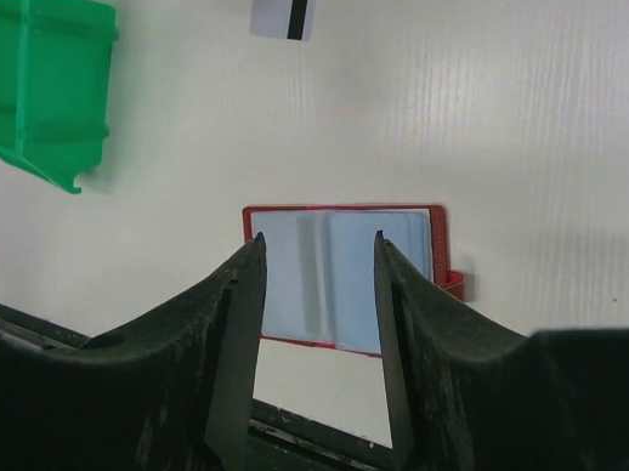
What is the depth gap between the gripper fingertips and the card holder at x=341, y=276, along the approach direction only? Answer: About 8.3 cm.
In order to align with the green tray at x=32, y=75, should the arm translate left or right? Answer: Left.
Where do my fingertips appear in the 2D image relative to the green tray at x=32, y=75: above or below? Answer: Below.
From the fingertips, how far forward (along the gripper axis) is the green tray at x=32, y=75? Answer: About 22.7 cm.
